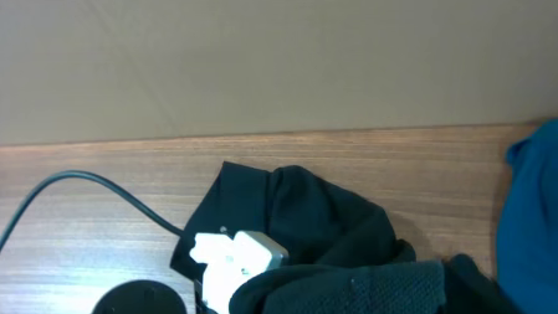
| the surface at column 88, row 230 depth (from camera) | 55.6 centimeters |
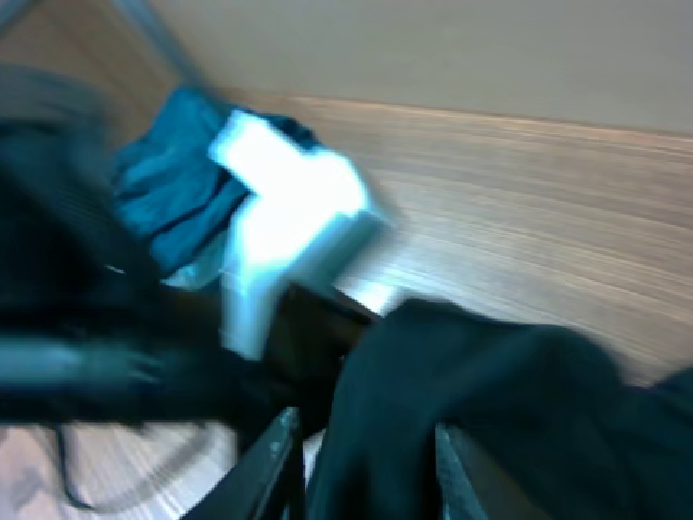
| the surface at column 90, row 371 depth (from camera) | 16.2 centimeters |
